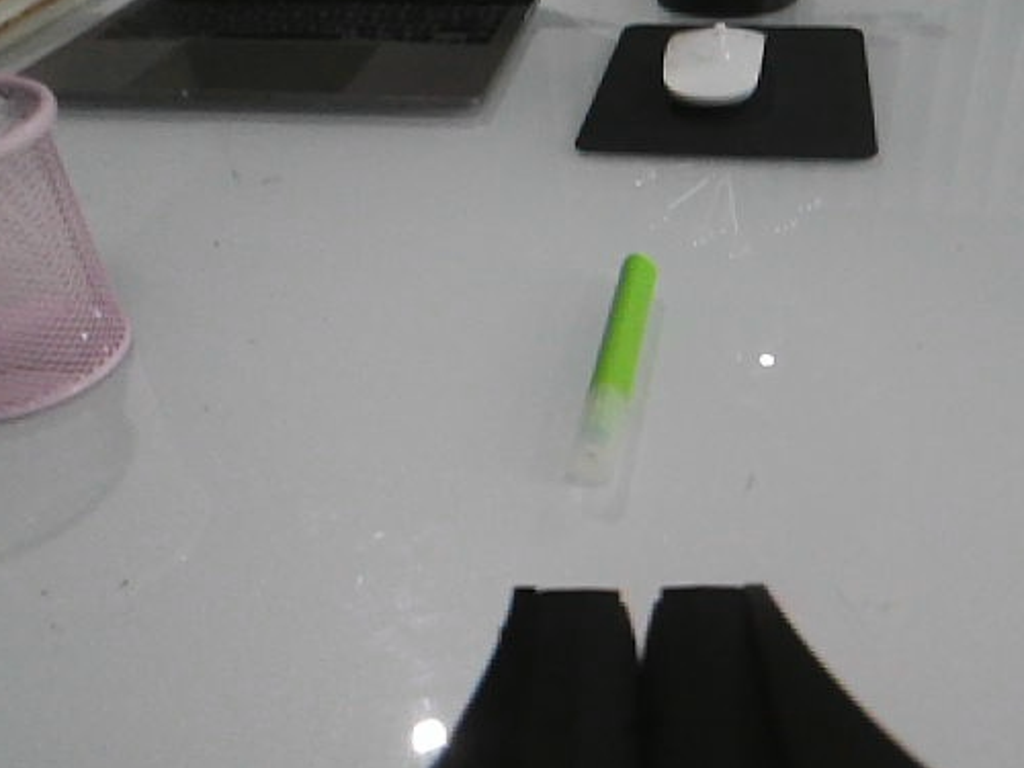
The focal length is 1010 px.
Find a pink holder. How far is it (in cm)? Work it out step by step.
Pixel: (50, 322)
Edges: (53, 99), (53, 404)
Size in the image = 404 - 99 = 305 px
Actual size ≈ 11.1 cm
Distance = focal length * actual size / size in the image = 1010 * 11.1 / 305 = 36.8 cm
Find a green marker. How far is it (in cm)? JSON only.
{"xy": [601, 441], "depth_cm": 36.0}
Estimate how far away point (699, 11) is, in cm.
73.4
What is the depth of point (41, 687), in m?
0.285
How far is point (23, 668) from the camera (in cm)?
28.9
